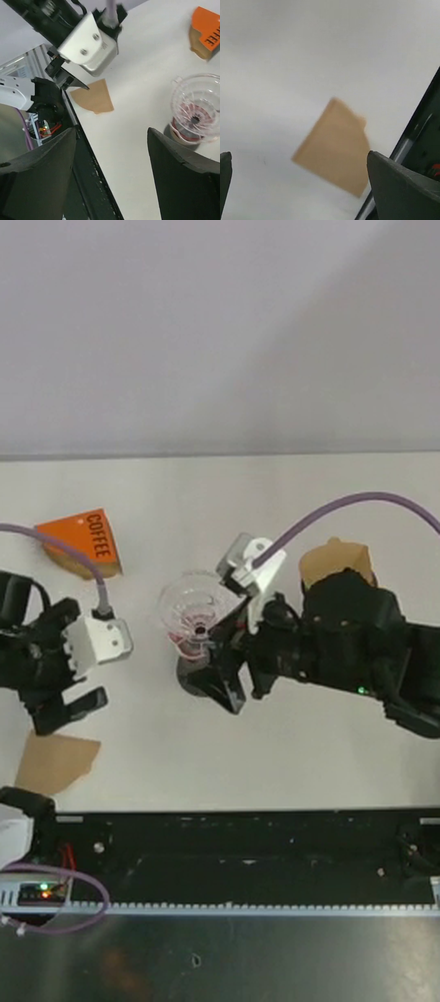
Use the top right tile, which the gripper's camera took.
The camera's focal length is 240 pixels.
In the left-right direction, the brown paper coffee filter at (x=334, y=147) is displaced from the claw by 48 millimeters to the right.
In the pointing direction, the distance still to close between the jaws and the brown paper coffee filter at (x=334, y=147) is 113 millimeters.
